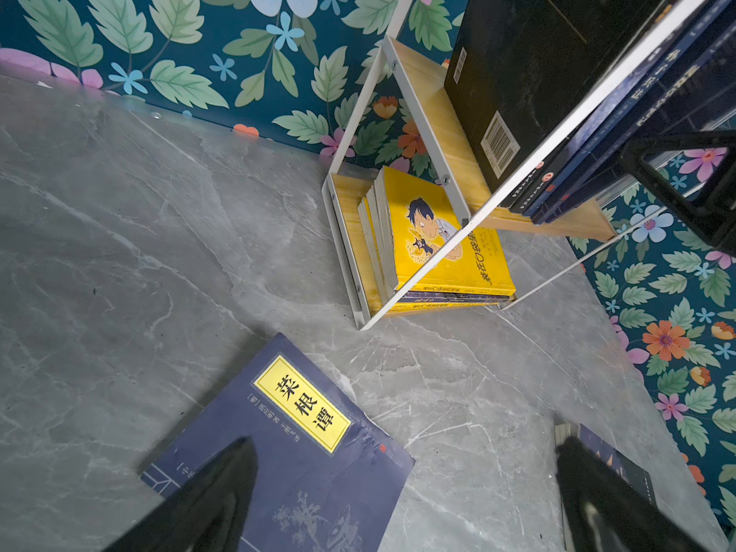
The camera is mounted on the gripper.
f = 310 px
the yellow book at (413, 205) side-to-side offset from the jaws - Right: 0.010 m
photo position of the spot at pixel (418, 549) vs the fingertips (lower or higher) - Lower
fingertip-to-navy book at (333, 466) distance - 0.222 m
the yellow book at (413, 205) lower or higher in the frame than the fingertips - Higher
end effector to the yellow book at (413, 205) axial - 0.326 m
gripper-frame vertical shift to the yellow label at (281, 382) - Down: 0.115 m
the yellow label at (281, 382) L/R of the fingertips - Left
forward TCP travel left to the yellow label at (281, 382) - 0.151 m
